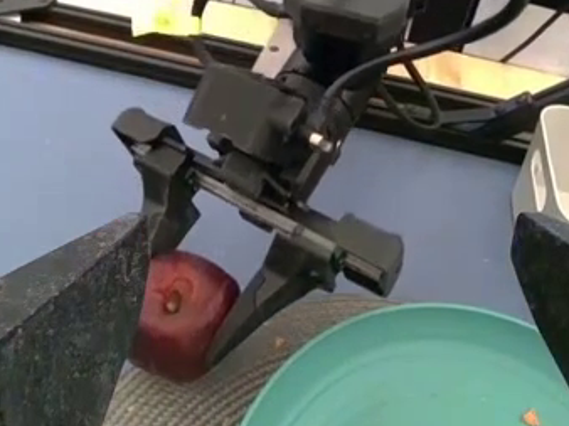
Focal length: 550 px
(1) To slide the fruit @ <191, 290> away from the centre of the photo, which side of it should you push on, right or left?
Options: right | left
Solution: right
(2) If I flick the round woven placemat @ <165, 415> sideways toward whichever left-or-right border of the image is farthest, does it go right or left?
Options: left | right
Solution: right
